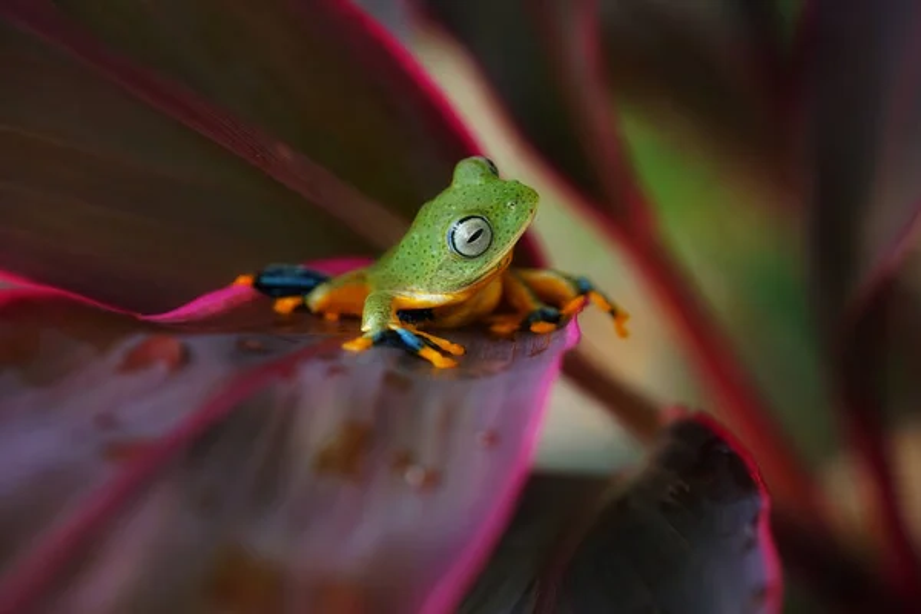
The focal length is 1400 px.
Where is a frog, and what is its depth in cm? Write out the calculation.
Location: (445, 275)
Edge pixels: (234, 284), (593, 284)
Span in the image = 593 - 234 = 359 px
Real span ≈ 5.2 cm
Distance from the camera = focal length * real span / span in the image = 1400 * 5.2 / 359 = 20.3 cm
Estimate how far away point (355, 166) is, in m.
0.224
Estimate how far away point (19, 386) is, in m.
0.164
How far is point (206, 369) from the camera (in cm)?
16.9
